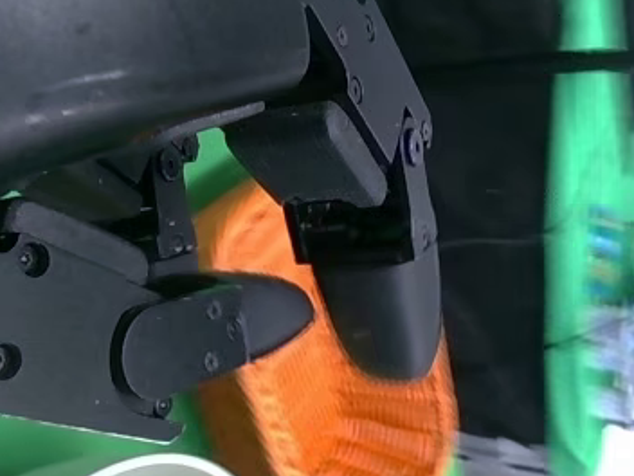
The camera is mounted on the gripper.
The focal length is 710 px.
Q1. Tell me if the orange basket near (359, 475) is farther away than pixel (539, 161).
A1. No.

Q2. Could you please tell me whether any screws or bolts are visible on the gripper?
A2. Yes, several screws are visible on the gripper.

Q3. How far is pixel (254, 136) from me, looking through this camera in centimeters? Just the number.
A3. 12.2

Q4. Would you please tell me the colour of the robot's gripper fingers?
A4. Black or dark grey

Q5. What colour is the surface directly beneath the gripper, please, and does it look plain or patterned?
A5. A plain green surface

